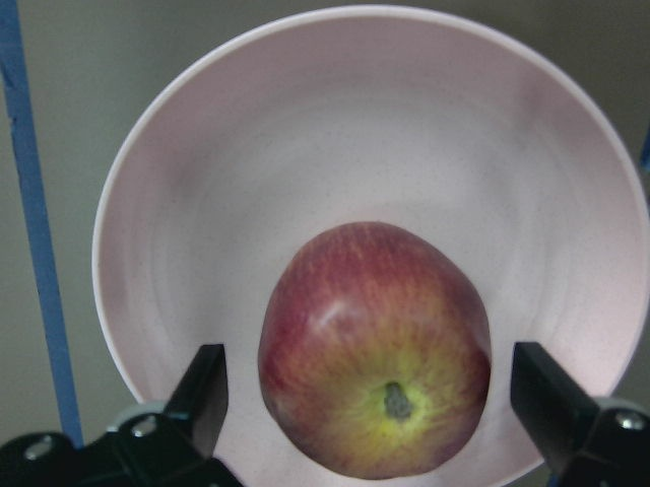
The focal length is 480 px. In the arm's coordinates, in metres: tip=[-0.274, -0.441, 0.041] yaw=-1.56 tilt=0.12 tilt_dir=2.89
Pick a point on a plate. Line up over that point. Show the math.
Plate: at (413, 119)
Spot straight below the gripper: (367, 357)
Error right in the image ≈ 0.017 m
Error up in the image ≈ 0.075 m
Image right, in the arm's axes = (cos(yaw), sin(yaw)) = (cos(-1.56), sin(-1.56)) = (0.011, -1.000)
Image up, in the arm's axes = (-sin(yaw), cos(yaw)) = (1.000, 0.011)
Move = error right × image right + error up × image up = 0.017 × (0.011, -1.000) + 0.075 × (1.000, 0.011) = (0.075, -0.016) m
New position = tip + move = (-0.274, -0.441) + (0.075, -0.016) = (-0.199, -0.457) m
Length of the move = √(0.075² + (-0.016)²) = 0.077 m
Already lined up (within 0.02 m)? 0.077 ≥ 0.02, so no
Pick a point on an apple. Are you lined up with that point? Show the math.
Apple: at (373, 357)
Spot straight below the gripper: (367, 357)
Error right in the image ≈ 0.001 m
Error up in the image ≈ 0.020 m
Image right, in the arm's axes = (cos(yaw), sin(yaw)) = (cos(-1.56), sin(-1.56)) = (0.011, -1.000)
Image up, in the arm's axes = (-sin(yaw), cos(yaw)) = (1.000, 0.011)
Move = error right × image right + error up × image up = 0.001 × (0.011, -1.000) + 0.020 × (1.000, 0.011) = (0.020, -0.001) m
New position = tip + move = (-0.274, -0.441) + (0.020, -0.001) = (-0.254, -0.442) m
Length of the move = √(0.020² + (-0.001)²) = 0.02002 m
Lined up (within 0.02 m)? 0.02002 ≥ 0.02, so no
